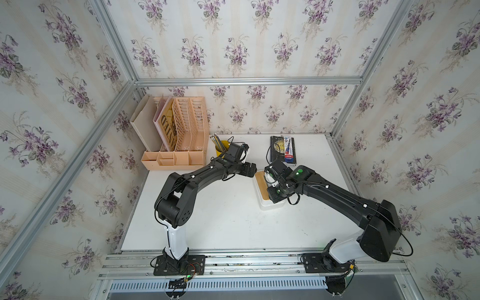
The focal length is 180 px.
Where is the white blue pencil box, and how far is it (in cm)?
(288, 142), 114.4 cm
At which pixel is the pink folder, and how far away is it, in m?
(163, 101), 1.037 m
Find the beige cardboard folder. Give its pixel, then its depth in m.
(142, 118), 0.873 m
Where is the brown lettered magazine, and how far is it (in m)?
(166, 118), 0.954 m
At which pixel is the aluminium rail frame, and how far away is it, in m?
(378, 274), 0.763 m
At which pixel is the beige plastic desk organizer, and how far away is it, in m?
(184, 121), 1.170 m
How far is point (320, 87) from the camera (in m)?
1.034
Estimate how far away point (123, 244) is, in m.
0.800
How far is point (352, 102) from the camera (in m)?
1.056
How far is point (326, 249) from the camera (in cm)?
66.4
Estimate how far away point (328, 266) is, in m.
0.662
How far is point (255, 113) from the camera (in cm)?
116.0
